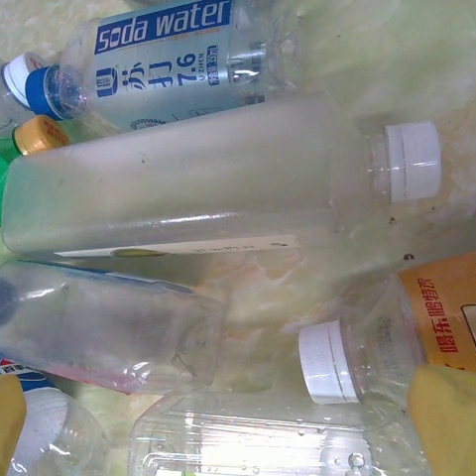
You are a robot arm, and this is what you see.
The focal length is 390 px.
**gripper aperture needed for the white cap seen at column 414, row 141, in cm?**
around 1.7 cm

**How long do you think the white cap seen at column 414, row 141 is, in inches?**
around 1.1 in

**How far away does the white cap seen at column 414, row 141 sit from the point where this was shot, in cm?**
around 14.1 cm

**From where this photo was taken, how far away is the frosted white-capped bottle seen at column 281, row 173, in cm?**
around 14.5 cm

